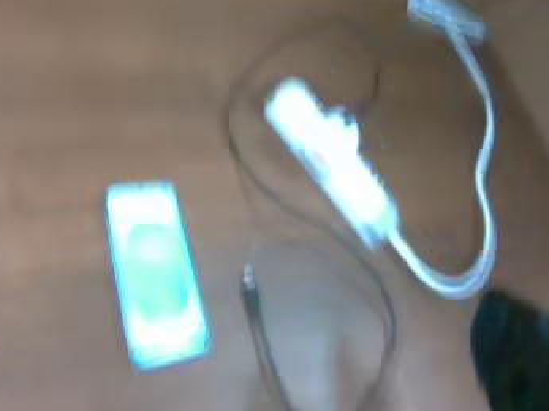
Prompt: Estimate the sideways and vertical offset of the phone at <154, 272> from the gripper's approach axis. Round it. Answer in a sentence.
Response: Aligning the claw with the phone at <154, 272> in gripper coordinates takes 7 centimeters left and 24 centimeters down.

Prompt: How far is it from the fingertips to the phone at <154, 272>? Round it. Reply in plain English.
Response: Straight-line range from the fingertips to the phone at <154, 272>: 37 centimeters.

